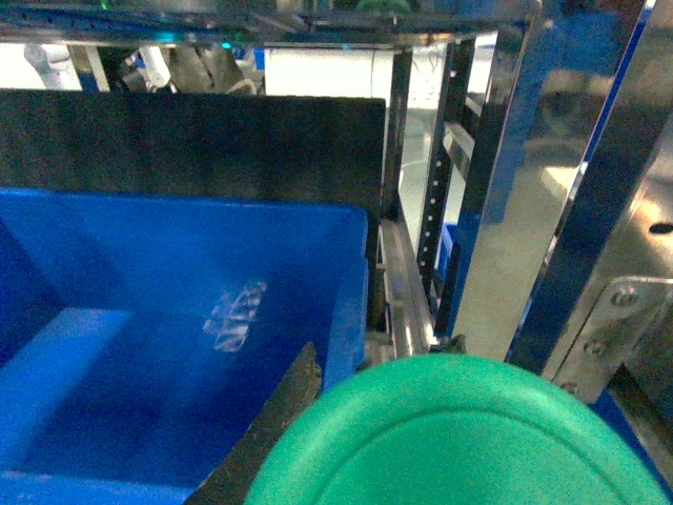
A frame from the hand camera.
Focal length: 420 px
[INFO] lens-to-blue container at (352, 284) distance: 33.2 cm
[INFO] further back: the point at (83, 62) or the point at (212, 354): the point at (83, 62)
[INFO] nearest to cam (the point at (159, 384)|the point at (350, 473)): the point at (350, 473)
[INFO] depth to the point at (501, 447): 7.2 cm
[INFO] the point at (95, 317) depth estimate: 54.9 cm
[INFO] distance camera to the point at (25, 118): 46.2 cm
